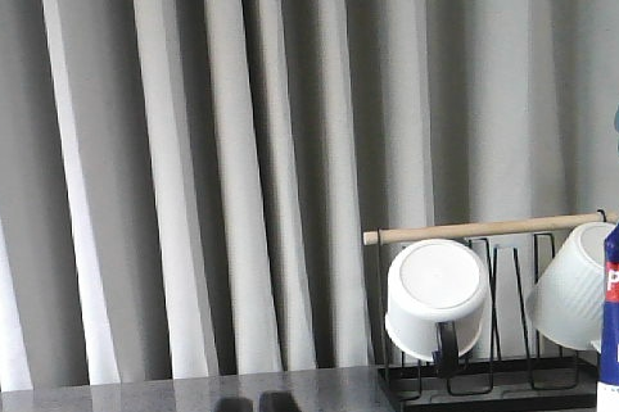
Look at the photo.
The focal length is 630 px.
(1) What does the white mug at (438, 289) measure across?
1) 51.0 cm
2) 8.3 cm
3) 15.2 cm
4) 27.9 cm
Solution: 2
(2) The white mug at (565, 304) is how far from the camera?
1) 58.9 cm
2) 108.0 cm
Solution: 1
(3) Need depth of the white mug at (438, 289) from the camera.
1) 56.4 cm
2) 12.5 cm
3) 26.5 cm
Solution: 1
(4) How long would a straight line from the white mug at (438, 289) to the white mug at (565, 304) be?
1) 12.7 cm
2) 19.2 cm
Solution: 1
